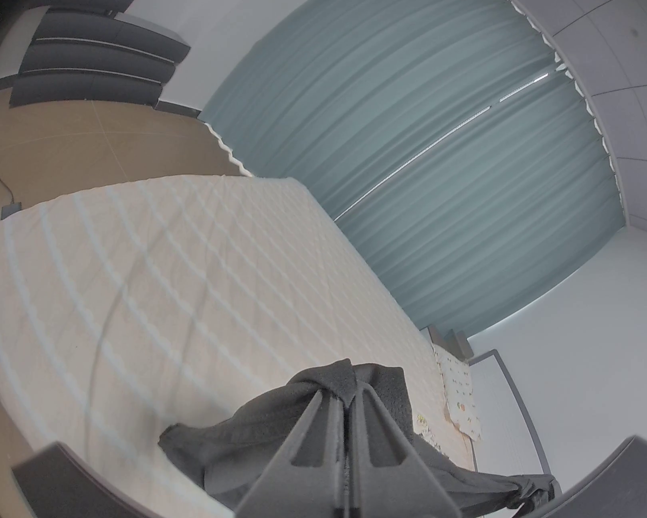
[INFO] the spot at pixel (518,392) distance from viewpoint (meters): 0.88
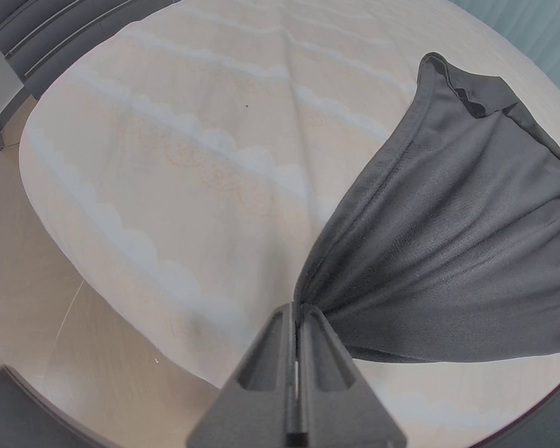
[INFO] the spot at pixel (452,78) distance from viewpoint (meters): 0.15
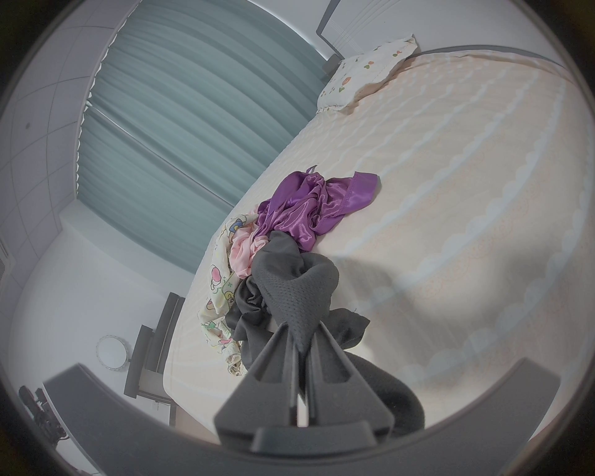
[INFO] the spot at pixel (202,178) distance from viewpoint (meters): 1.50
